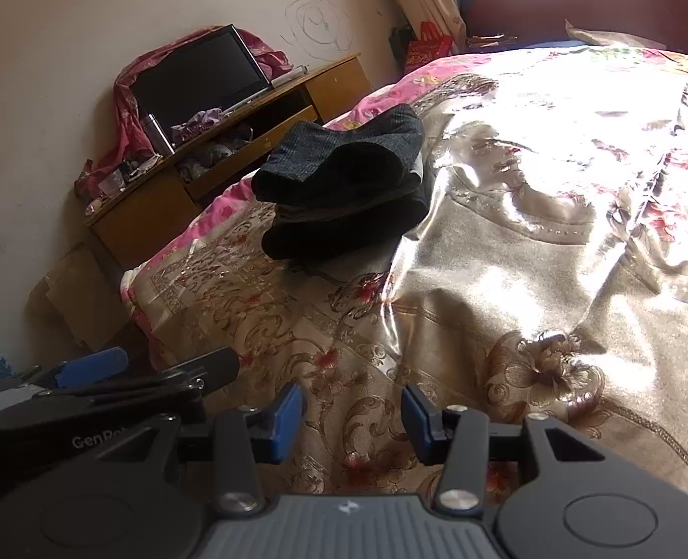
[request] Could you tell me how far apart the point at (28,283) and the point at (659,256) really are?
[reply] The 3D distance between the point at (28,283) and the point at (659,256) comes to 78.0 inches.
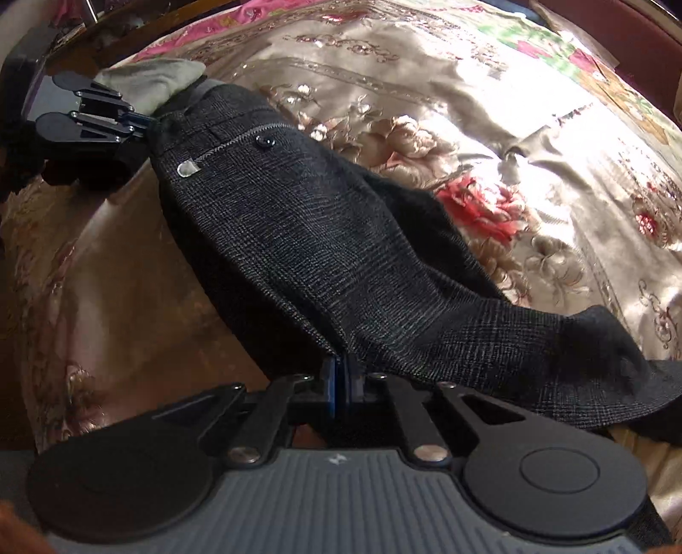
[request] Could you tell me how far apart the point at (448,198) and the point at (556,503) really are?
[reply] The 3D distance between the point at (448,198) and the point at (556,503) comes to 10.1 inches.
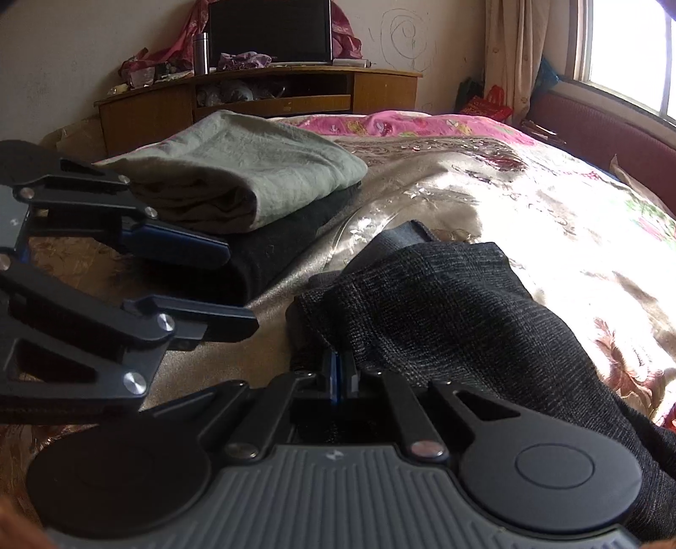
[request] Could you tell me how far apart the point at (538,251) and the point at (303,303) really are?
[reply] The 3D distance between the point at (538,251) and the point at (303,303) comes to 11.1 inches.
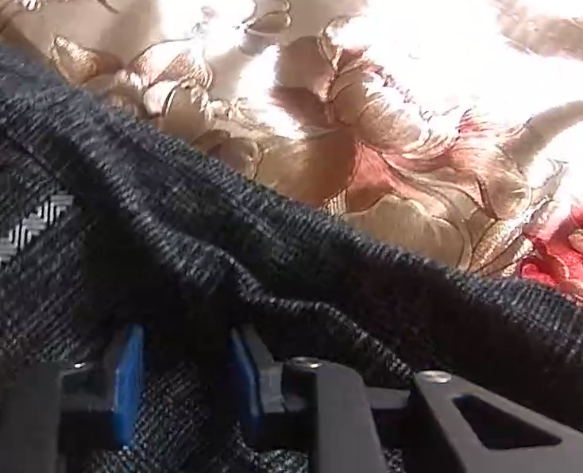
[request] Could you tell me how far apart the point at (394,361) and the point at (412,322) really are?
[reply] The 3D distance between the point at (394,361) and the point at (412,322) comes to 0.5 inches.
